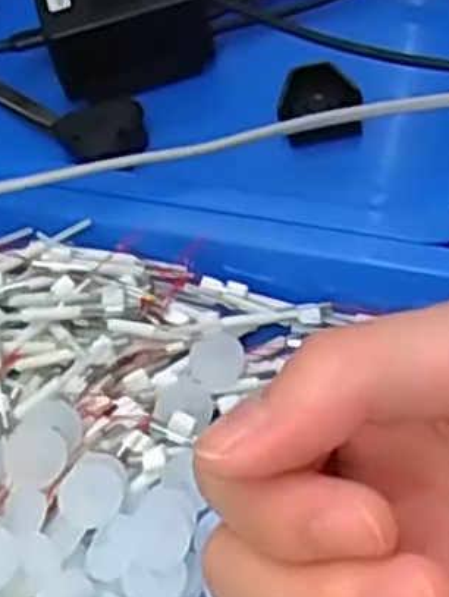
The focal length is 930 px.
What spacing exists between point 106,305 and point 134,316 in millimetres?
12

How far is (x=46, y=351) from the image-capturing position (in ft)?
1.22

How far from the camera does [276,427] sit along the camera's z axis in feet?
0.50

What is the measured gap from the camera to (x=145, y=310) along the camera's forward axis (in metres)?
0.38

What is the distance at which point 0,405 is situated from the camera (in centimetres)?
34.7

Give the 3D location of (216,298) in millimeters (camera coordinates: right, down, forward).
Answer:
(-3, -1, 377)

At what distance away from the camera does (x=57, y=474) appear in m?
0.34

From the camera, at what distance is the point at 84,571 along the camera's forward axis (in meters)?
0.32

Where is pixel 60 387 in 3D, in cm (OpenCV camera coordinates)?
(-5.9, 3.1, 35.3)

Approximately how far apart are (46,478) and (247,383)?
0.08 m

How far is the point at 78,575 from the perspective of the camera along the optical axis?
12.58 inches

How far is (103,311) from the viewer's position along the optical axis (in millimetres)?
371

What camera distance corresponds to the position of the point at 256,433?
0.503 ft

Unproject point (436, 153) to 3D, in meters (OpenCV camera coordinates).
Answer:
(0.095, -0.065, 0.409)
